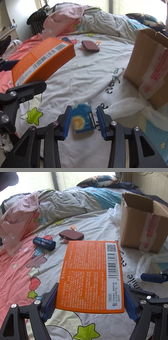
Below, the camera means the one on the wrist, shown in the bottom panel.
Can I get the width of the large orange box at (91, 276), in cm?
approx. 7.3 cm
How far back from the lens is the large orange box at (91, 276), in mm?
approx. 100 mm
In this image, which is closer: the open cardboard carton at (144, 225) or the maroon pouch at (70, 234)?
the open cardboard carton
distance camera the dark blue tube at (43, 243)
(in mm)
approx. 315 mm
